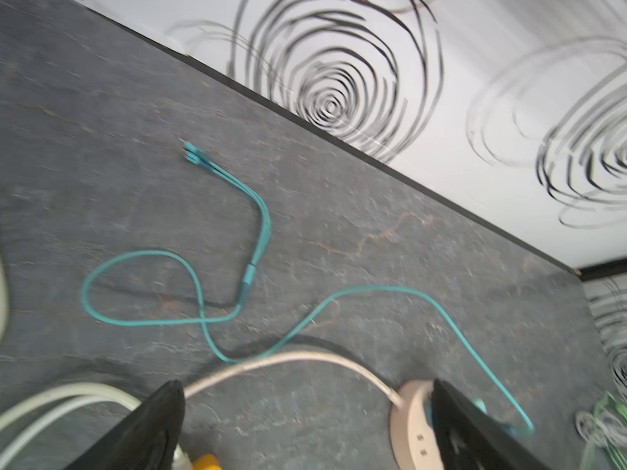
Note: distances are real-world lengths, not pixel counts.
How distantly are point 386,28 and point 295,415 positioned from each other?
0.44m

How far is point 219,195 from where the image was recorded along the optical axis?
310mm

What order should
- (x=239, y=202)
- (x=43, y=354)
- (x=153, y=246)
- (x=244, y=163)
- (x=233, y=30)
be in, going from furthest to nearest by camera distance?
(x=233, y=30) > (x=244, y=163) > (x=239, y=202) > (x=153, y=246) > (x=43, y=354)

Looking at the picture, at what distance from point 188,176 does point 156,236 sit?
7.5 cm

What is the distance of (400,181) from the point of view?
1.562ft

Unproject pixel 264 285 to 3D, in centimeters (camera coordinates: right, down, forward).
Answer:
(-5.4, 5.3, 29.4)

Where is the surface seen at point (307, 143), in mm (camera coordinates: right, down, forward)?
(-9, -129, 405)

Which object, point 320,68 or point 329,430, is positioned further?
point 320,68

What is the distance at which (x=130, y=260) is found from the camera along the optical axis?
244 mm

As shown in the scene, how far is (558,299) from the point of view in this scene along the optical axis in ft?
1.89

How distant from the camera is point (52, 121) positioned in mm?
258

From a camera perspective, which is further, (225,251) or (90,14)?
(90,14)

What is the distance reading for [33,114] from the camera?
252 millimetres

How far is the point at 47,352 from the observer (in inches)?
7.75

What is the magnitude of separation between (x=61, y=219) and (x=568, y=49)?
0.58 meters

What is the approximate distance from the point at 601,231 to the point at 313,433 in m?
0.71

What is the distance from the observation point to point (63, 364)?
0.20 m

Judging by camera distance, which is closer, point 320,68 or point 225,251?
point 225,251

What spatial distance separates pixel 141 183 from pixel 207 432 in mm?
231

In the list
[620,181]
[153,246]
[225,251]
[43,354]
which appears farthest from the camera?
[620,181]

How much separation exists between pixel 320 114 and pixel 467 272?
0.36 m

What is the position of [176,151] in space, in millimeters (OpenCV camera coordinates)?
(-157, -89, 305)

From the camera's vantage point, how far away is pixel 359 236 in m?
0.39
